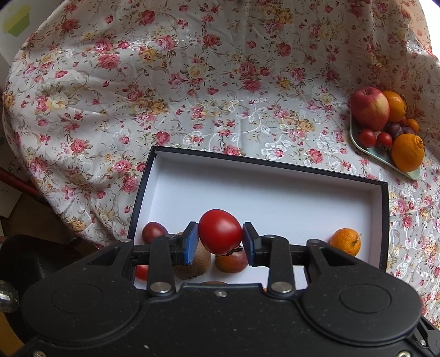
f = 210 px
From the camera, how far is pixel 118,332? roughly 38 mm
Estimate how far from the lens the red tomato seen at 220,234 is. roughly 140 mm
What distance is pixel 158,235 from the camera at? roughly 217 mm
